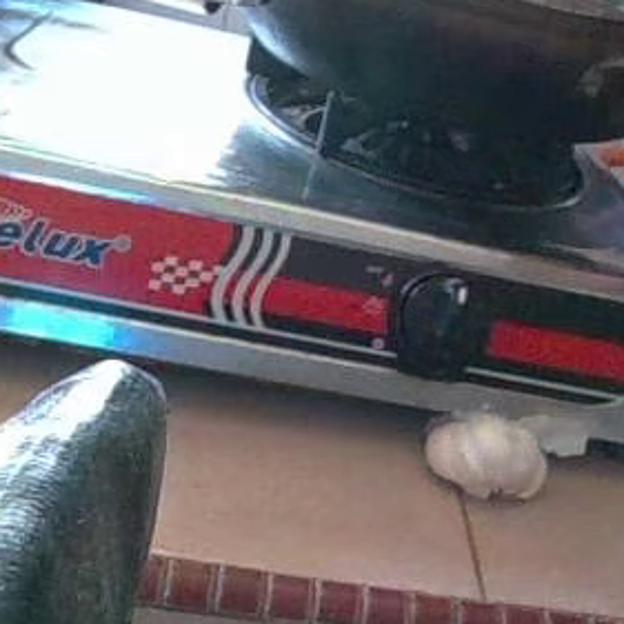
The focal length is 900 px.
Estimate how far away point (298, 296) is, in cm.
40.2
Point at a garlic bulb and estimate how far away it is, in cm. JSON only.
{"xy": [487, 454], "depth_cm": 39.9}
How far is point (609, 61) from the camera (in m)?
0.421
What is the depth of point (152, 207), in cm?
39.4
